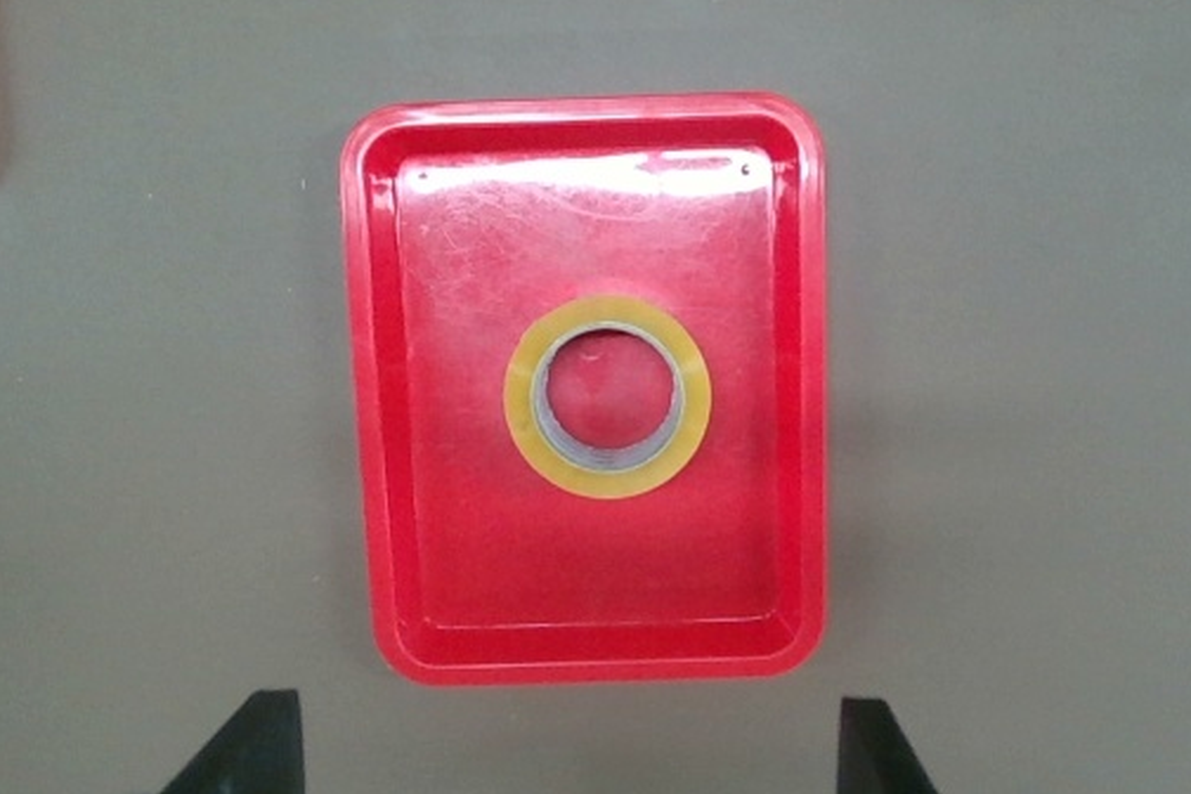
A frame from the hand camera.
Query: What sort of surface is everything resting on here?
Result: A plain grey surface
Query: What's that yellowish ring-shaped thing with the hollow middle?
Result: A roll of tape
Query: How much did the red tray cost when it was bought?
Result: Can't tell from the photo
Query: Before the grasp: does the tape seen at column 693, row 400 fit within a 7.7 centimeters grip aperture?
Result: no
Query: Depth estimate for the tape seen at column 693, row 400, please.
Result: about 49.7 centimeters
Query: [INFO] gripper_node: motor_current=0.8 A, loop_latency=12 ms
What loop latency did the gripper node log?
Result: 12 ms
